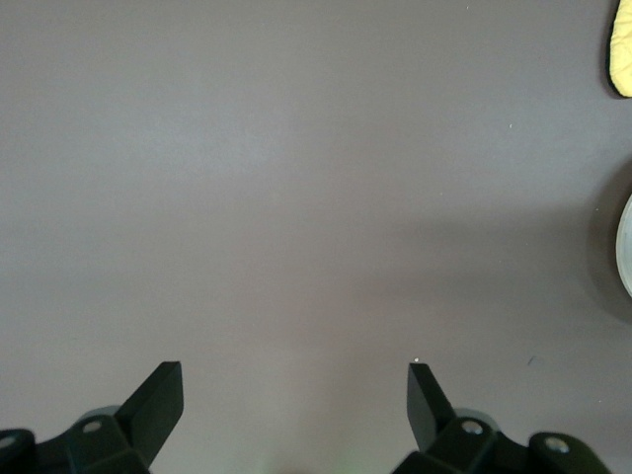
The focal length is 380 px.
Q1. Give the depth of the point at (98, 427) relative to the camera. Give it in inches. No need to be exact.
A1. Somewhere near 4 inches.

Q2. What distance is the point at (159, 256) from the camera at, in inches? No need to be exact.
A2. About 24 inches.

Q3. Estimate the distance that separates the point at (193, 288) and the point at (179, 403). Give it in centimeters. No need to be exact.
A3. Approximately 50 centimeters.

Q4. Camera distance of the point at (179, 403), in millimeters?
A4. Its depth is about 149 millimeters.

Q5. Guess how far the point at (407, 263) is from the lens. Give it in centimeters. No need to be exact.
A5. Approximately 61 centimeters.

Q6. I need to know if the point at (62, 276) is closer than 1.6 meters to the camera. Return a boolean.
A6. True

